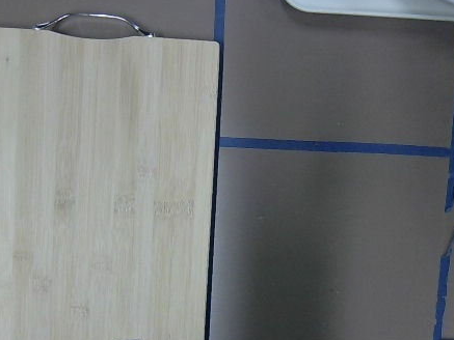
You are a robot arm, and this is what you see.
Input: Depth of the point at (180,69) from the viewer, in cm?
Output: approx. 45.6 centimeters
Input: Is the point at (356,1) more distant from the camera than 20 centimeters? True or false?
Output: true
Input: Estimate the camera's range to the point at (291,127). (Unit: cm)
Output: approx. 47.1 centimeters
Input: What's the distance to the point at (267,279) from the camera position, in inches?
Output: approx. 19.0 inches
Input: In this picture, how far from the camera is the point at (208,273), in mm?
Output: approx. 475 millimeters
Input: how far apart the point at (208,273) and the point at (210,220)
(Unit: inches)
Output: approx. 2.1 inches
